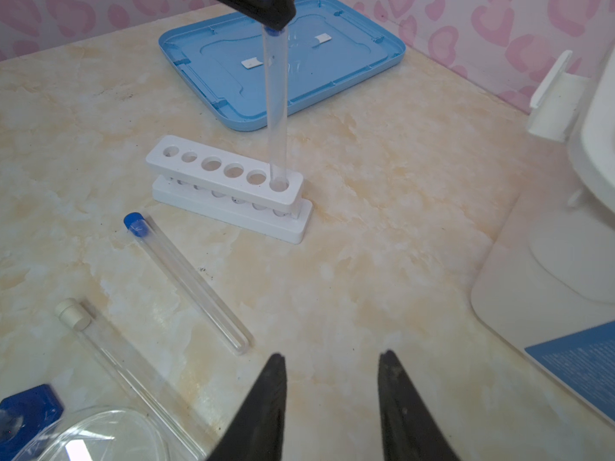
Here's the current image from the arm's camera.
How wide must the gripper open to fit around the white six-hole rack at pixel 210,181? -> Approximately 64 mm.
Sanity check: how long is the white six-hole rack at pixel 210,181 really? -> Approximately 152 mm.
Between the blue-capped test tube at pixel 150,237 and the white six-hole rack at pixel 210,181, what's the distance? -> Approximately 81 mm.
